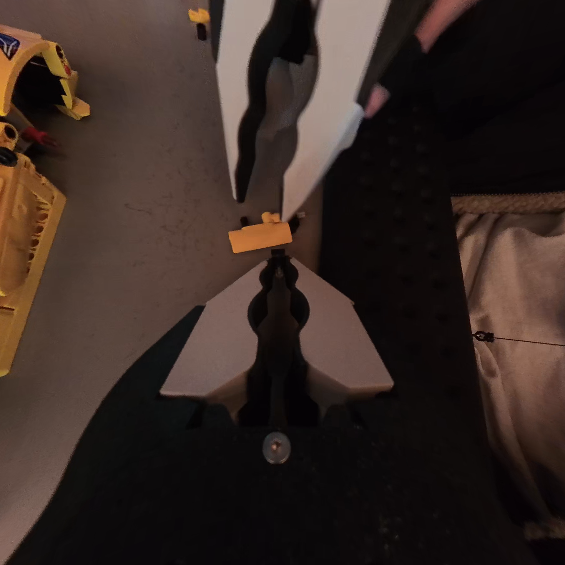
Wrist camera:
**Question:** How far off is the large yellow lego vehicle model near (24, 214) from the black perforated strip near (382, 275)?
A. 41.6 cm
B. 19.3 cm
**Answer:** B

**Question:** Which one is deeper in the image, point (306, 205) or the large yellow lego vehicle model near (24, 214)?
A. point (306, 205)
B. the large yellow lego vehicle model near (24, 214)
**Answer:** A

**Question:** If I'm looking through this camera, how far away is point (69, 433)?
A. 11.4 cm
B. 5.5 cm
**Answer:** A

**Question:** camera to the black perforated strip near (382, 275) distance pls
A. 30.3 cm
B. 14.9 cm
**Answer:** B

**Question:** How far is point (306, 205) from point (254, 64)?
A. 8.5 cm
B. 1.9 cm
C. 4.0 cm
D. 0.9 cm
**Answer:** A

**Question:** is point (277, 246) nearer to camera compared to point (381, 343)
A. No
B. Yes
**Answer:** A

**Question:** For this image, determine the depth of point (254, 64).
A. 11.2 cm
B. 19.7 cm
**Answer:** A

